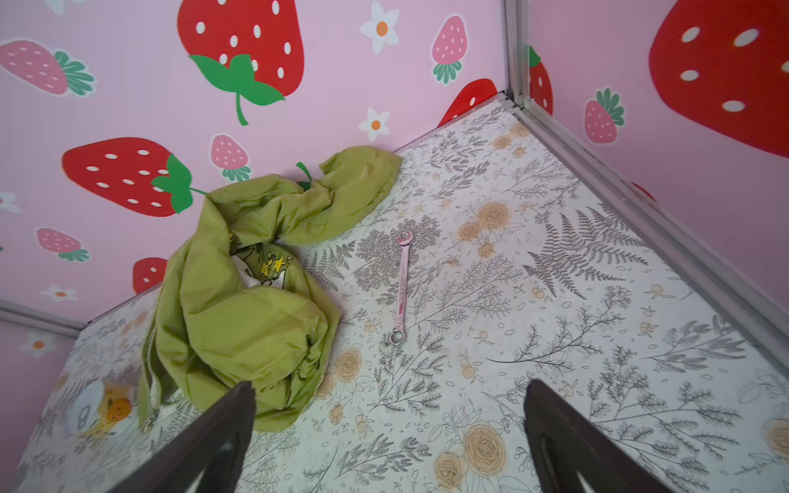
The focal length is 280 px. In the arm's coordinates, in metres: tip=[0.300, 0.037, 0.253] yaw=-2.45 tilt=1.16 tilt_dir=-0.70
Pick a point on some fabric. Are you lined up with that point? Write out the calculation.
Fabric: pixel (228, 334)
Where the gripper would land if lowered vertically: (483, 443)
Error right in the picture ~ -0.310 m
Error up in the picture ~ 0.124 m
Picture right, in the arm's axes = (cos(yaw), sin(yaw)) = (cos(-2.45), sin(-2.45)) = (-0.770, -0.638)
Picture up, in the arm's axes = (-sin(yaw), cos(yaw)) = (0.638, -0.770)
Move = error right * picture right + error up * picture up = -0.310 * (-0.770, -0.638) + 0.124 * (0.638, -0.770) = (0.318, 0.102) m
Target = tip + move = (0.300, 0.037) + (0.318, 0.102) = (0.618, 0.139) m
Distance to move = sqrt(0.318**2 + 0.102**2) = 0.334 m
Lined up (within 0.02 m)? 0.334 >= 0.02, so no
